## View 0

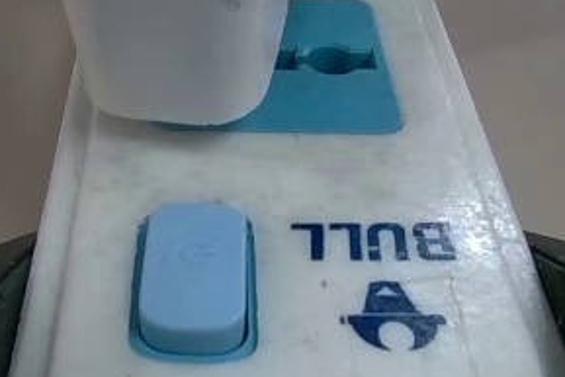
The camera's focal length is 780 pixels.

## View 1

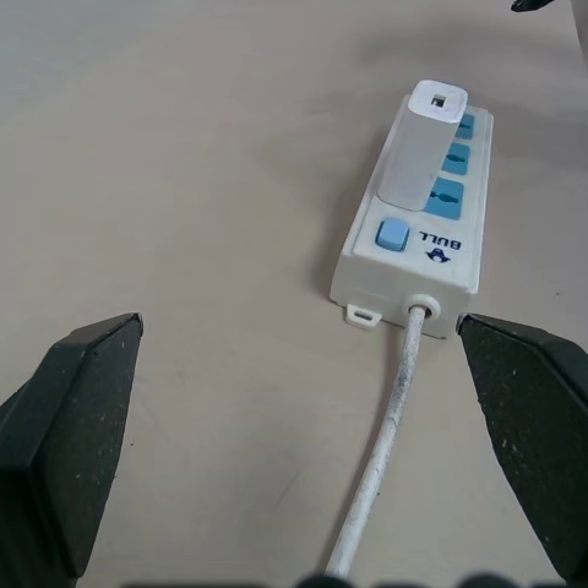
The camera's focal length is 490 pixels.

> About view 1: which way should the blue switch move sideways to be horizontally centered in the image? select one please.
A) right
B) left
B)
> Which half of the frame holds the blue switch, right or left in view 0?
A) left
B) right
A)
